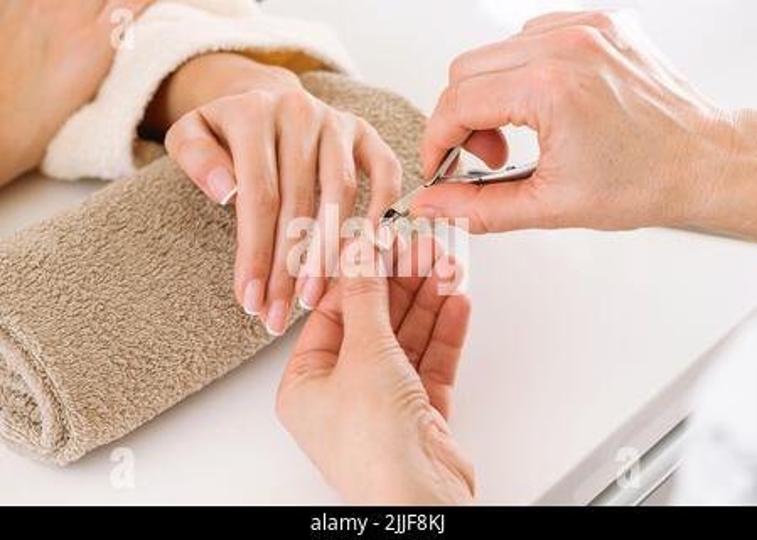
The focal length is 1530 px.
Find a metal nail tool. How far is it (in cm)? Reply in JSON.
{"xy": [457, 179], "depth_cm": 57.9}
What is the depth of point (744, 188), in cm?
58.5
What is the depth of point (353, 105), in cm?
65.8
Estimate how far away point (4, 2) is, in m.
0.671
